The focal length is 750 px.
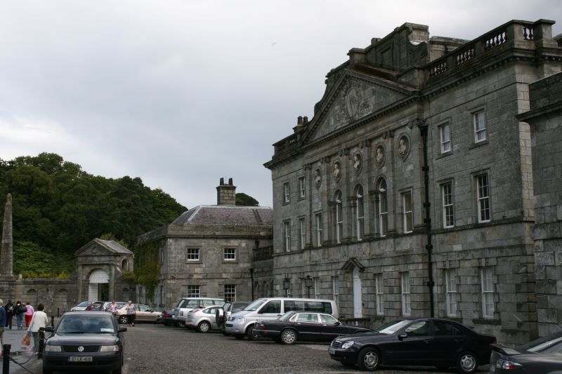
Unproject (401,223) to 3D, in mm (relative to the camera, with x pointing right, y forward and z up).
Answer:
(5586, 34781, -1694)

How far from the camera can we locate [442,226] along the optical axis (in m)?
31.8

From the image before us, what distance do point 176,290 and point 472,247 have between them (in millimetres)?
30431

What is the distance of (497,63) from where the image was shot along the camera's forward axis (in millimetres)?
28281

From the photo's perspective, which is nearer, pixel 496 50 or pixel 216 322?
pixel 496 50

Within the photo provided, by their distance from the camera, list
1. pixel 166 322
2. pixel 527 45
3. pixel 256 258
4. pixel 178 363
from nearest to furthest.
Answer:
1. pixel 178 363
2. pixel 527 45
3. pixel 166 322
4. pixel 256 258

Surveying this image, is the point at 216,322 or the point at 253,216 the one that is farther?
the point at 253,216

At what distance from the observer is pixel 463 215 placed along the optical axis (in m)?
30.3

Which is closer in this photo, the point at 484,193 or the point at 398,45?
the point at 484,193

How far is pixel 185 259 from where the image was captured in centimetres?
5591

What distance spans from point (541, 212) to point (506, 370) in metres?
9.53

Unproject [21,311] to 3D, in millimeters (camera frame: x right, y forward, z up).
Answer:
(-14729, 42562, -7055)

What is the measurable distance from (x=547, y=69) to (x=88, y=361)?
19660 millimetres

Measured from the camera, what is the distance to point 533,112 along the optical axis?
21484 mm

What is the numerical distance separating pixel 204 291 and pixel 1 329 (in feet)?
103

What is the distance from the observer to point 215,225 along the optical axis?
187 feet

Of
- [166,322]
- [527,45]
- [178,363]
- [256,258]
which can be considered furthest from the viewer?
[256,258]

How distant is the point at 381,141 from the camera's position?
36844 mm

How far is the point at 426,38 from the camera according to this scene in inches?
1437

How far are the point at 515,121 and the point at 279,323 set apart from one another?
1146 cm

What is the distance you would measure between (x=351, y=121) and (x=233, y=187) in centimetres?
2688

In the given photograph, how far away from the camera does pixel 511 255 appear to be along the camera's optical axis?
89.7 feet

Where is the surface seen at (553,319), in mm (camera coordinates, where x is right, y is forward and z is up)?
(7425, 20406, -3612)
